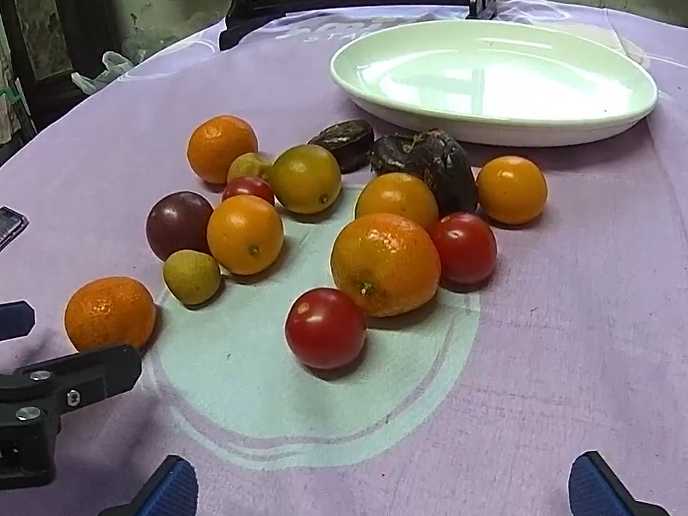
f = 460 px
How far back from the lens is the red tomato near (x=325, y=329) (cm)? Depth: 16.1cm.
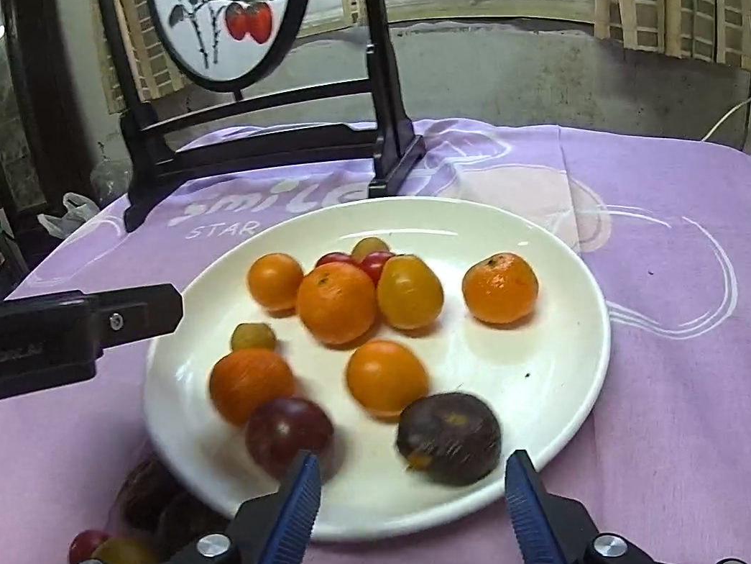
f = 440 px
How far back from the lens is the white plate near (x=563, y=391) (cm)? Depth: 19.7cm.
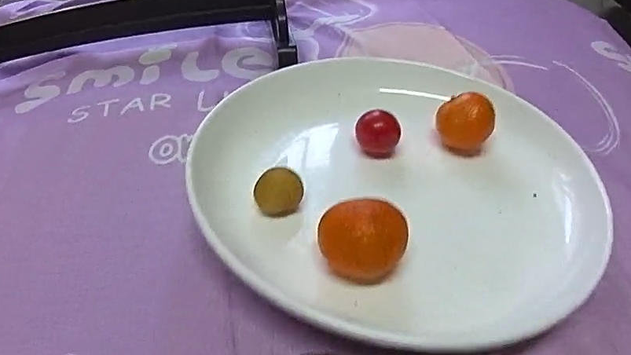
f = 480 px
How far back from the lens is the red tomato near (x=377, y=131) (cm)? Depth: 29.9cm.
